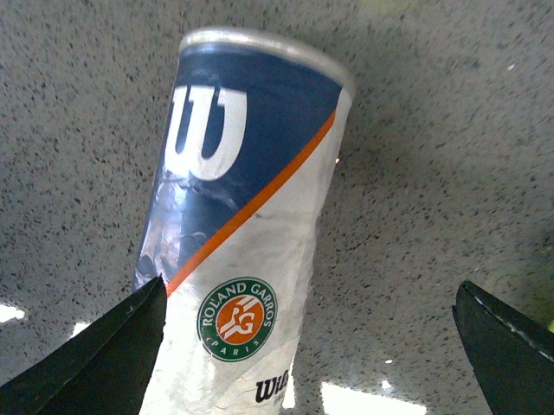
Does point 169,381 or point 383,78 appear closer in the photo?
point 169,381

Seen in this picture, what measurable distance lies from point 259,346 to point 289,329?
0.015 m

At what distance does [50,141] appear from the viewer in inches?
7.40

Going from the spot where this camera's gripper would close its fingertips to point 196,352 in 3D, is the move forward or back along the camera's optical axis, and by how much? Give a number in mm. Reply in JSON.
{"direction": "forward", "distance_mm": 19}

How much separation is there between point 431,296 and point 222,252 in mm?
125

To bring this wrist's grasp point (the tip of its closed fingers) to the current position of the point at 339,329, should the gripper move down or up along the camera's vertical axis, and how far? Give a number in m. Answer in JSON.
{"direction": "down", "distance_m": 0.042}

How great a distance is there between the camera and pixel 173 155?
4.67 inches

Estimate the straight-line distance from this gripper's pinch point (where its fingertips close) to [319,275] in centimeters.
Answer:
8.7

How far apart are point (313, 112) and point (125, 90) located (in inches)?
4.75

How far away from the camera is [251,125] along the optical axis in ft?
0.364

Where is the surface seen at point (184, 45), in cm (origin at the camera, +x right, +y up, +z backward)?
(-3.3, 6.0, -12.3)

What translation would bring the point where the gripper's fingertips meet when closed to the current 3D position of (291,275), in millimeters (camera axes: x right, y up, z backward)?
(-3, -1, -27)

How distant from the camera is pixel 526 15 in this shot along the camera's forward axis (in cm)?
17.4

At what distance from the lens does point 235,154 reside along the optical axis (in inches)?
4.39

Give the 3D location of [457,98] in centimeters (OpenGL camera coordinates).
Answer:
(9.3, 5.9, -17.7)

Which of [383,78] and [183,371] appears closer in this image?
[183,371]

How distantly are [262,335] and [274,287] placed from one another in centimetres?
1.9

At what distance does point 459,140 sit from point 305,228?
0.356 feet

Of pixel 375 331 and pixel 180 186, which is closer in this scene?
pixel 180 186

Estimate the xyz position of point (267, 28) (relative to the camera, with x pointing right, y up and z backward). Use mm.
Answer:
(-5, 97, -181)

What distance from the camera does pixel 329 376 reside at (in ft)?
0.621

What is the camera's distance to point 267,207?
0.381ft

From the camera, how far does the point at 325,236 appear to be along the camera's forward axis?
0.184 metres

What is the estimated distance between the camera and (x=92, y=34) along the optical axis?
0.184m
